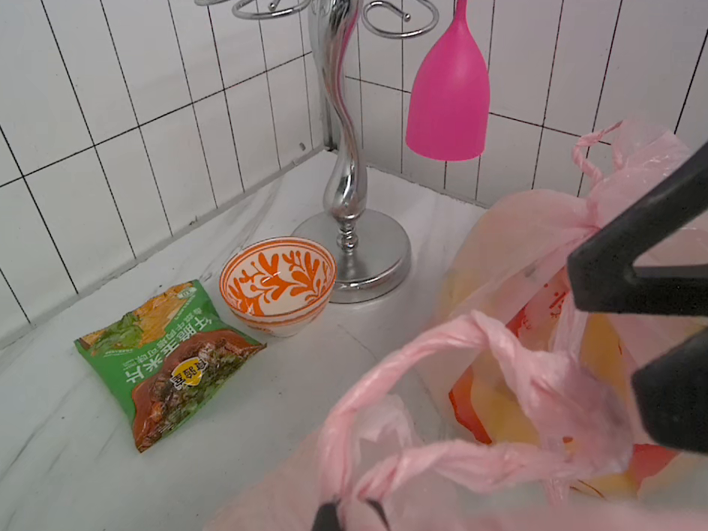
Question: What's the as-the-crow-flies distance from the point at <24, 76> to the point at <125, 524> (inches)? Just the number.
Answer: 15.8

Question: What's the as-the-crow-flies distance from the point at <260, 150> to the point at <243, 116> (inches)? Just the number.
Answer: 2.4

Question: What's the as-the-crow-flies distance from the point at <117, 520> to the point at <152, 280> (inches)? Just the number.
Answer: 9.9

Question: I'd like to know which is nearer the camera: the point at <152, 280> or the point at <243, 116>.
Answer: point at <152, 280>

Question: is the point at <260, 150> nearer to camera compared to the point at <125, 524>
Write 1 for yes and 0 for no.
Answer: 0

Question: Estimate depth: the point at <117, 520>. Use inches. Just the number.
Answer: 14.7

